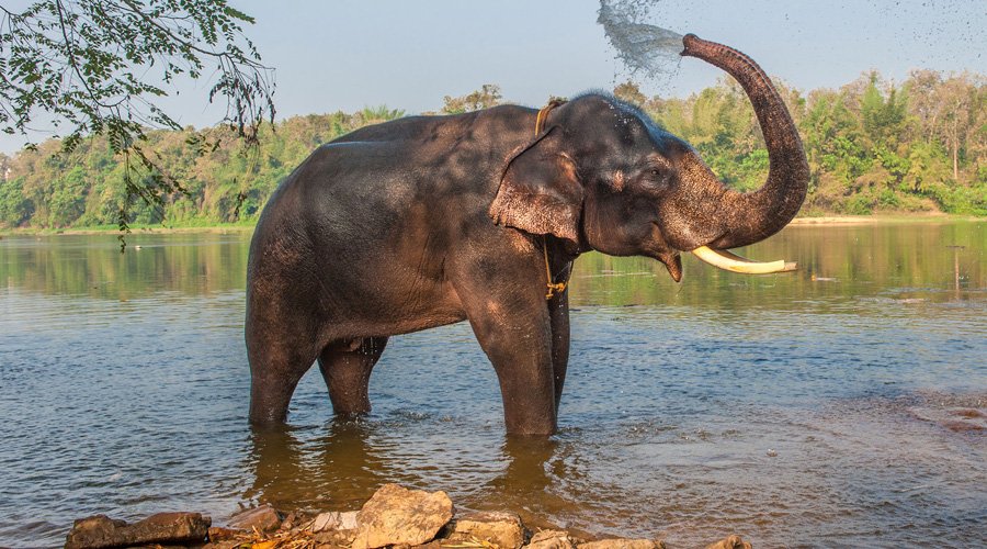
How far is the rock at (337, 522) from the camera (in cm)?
455.1
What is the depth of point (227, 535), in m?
4.625
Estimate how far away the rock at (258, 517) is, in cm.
471.9
